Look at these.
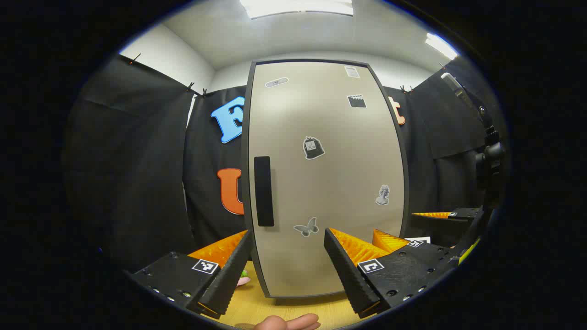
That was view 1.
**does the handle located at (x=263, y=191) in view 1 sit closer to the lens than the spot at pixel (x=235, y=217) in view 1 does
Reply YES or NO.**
YES

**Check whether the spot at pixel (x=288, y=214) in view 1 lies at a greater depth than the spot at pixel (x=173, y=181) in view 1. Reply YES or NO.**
NO

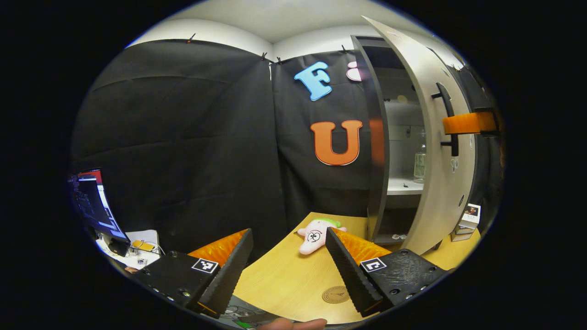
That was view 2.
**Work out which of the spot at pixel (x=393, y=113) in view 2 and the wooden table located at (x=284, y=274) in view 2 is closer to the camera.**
Pretty sure it's the wooden table located at (x=284, y=274) in view 2.

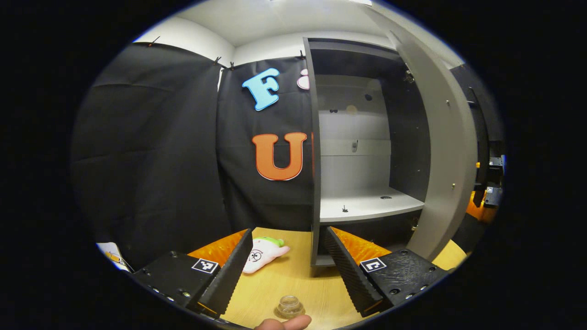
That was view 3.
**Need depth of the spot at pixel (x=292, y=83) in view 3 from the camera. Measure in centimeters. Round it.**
Estimated at 79 cm.

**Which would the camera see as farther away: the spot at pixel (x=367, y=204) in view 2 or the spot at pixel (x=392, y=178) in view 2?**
The spot at pixel (x=367, y=204) in view 2, it's more distant.

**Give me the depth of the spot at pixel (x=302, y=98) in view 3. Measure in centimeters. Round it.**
Roughly 79 cm.

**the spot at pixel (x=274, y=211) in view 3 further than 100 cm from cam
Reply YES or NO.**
NO

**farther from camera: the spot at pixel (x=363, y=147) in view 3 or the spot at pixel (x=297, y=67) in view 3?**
The spot at pixel (x=297, y=67) in view 3 is the more distant one.

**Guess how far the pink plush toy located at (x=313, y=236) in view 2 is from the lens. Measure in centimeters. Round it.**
That's 52 cm.

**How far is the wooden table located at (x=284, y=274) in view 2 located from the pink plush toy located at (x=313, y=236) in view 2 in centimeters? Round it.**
Roughly 21 cm.

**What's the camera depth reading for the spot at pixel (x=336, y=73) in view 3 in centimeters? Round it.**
Close to 53 cm.

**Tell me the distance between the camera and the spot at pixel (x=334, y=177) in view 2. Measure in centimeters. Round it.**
Looks like 84 cm.

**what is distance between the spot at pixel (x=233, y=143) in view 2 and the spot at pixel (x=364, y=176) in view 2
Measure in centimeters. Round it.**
77 cm

